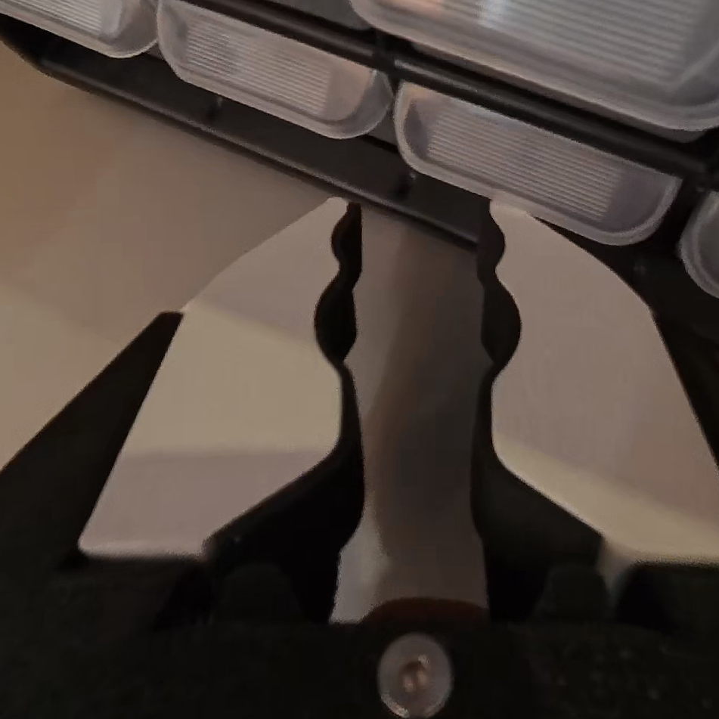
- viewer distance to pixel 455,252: 16.5 cm
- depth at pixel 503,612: 15.1 cm
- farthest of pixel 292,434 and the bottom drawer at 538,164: The bottom drawer at 538,164
